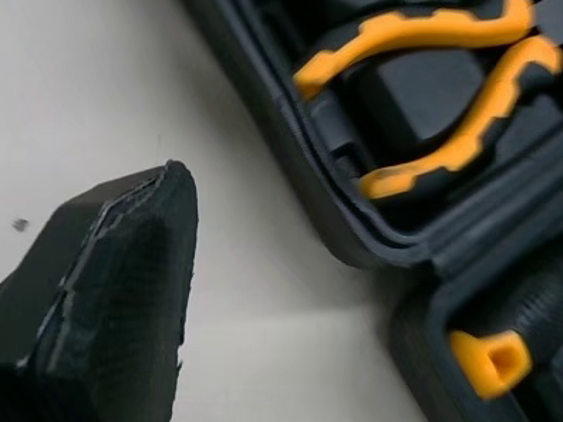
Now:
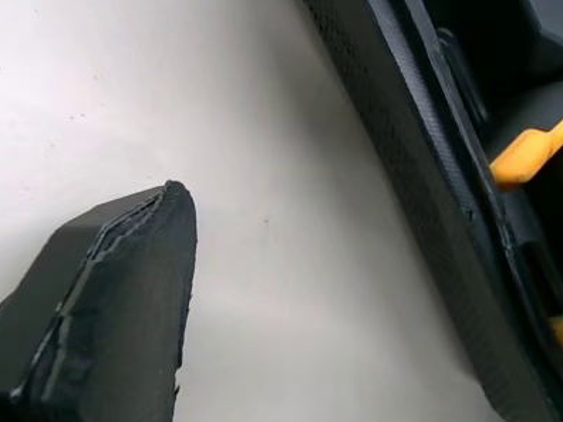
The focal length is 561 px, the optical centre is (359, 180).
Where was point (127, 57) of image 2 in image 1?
[81, 54]
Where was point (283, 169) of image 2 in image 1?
[198, 125]
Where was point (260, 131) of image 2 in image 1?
[180, 100]
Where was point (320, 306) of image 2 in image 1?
[232, 218]
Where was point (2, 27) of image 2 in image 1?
out of view
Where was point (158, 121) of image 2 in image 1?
[106, 96]
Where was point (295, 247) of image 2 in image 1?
[210, 178]
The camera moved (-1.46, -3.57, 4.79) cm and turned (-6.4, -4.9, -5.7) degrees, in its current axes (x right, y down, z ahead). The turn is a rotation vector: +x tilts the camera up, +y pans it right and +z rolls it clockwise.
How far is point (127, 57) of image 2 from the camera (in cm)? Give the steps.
Match in image 1: (81, 54)
Lens distortion: small
Corrected for the turn = (81, 54) rotated by (6.4, 4.9, 5.7) degrees = (147, -33)
Disparity in y = -33 - 57 = -90 px
Pixels from centre = -33 - 180 = -213 px
Depth = (focal length * move down - pixels from centre * move ahead) / disparity = (561 * (-3.57) - (-213) * 4.79) / (-90) = (-2002.77 - (-1020.27)) / (-90) = -982.5 / (-90) = 10.9 cm
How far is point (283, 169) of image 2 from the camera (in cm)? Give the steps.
Match in image 1: (198, 125)
Lens distortion: small
Corrected for the turn = (198, 125) rotated by (6.4, 4.9, 5.7) degrees = (256, 49)
Disparity in y = 49 - 169 = -120 px
Pixels from centre = 49 - 180 = -131 px
Depth = (focal length * move down - pixels from centre * move ahead) / disparity = (561 * (-3.57) - (-131) * 4.79) / (-120) = (-2002.77 - (-627.49)) / (-120) = -1375.28 / (-120) = 11.5 cm
